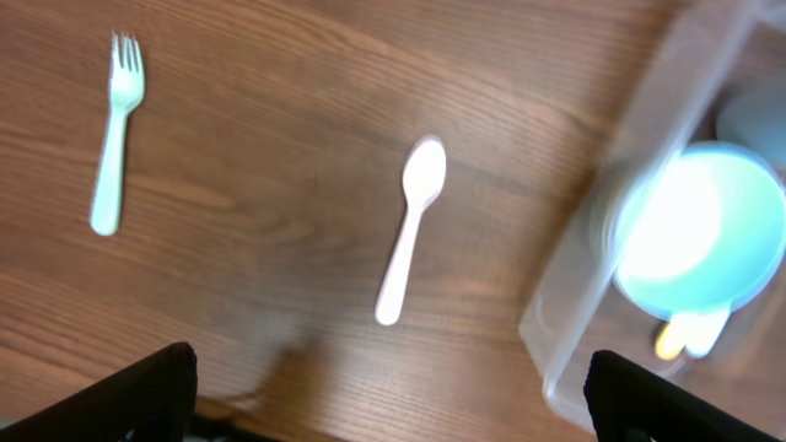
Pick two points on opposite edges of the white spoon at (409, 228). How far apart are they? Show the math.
True size: about 16.5 cm
Edges: (386, 324), (433, 136)
Size in the image = sqrt((433 - 386)^2 + (324 - 136)^2) = 194 px
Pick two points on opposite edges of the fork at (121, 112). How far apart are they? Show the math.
True size: about 16.0 cm
Edges: (107, 234), (131, 37)
Size in the image = sqrt((131 - 107)^2 + (234 - 37)^2) = 198 px
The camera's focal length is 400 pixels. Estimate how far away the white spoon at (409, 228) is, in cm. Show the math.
Depth = focal length * true size / size in the image = 400 * 16.5 / 194 = 34.0 cm
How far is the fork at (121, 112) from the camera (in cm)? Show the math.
Depth = focal length * true size / size in the image = 400 * 16.0 / 198 = 32.3 cm
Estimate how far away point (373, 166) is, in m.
0.326
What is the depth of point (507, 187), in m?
0.330
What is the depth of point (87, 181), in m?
0.328
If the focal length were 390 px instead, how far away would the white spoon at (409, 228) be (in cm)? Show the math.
Depth = focal length * true size / size in the image = 390 * 16.5 / 194 = 33.2 cm
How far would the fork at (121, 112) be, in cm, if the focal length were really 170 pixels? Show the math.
Depth = focal length * true size / size in the image = 170 * 16.0 / 198 = 13.7 cm
